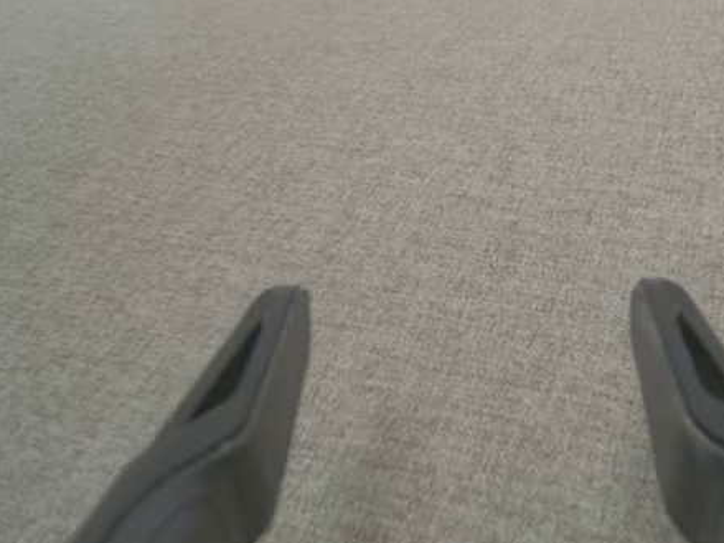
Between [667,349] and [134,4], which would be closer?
[667,349]

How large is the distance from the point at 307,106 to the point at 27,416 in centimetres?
10.0

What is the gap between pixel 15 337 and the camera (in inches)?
6.97

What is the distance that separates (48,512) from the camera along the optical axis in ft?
0.484

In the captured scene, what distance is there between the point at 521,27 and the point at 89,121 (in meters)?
0.123

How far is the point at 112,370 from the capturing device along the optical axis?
16.4 cm

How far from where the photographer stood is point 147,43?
26.0cm

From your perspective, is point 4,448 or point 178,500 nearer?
point 178,500

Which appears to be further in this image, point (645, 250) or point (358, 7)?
point (358, 7)

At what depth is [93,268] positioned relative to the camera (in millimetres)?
186

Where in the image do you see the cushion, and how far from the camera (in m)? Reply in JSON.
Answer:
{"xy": [500, 126], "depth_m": 0.194}

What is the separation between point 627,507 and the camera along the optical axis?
121mm

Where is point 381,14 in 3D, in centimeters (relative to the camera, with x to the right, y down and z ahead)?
(0.6, -8.1, 25.2)

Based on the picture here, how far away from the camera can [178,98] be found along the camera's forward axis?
23.2cm

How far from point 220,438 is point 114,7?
0.238 meters

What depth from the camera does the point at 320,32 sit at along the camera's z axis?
249mm

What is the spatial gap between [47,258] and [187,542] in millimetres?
130

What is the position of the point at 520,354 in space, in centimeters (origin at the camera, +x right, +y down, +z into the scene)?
(2.8, 1.5, 14.4)
